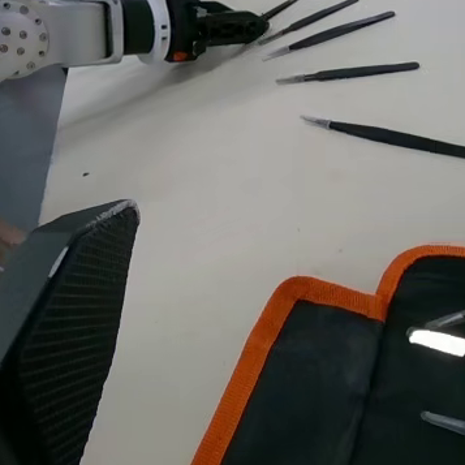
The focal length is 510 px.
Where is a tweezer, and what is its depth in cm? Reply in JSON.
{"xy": [343, 30], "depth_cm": 43.5}
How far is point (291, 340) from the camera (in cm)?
23.0
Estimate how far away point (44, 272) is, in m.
0.07
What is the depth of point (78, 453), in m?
0.07
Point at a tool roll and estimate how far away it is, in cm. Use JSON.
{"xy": [331, 388], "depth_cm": 21.2}
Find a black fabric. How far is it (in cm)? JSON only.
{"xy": [293, 440], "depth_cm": 20.2}
